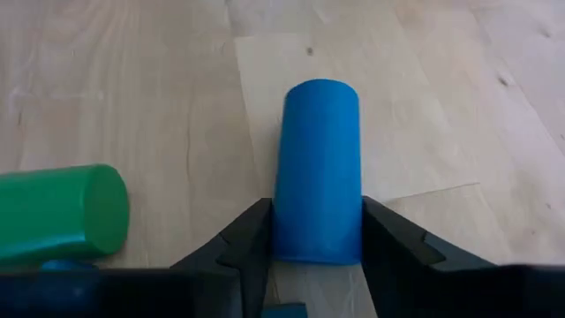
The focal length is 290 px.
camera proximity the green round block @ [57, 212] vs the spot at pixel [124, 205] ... the green round block @ [57, 212]
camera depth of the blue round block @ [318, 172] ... 0.09 m
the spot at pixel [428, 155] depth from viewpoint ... 0.13 m
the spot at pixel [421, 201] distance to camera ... 0.12 m
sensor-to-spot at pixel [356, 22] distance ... 0.16 m
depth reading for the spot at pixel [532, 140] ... 0.13 m
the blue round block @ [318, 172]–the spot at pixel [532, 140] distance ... 0.11 m
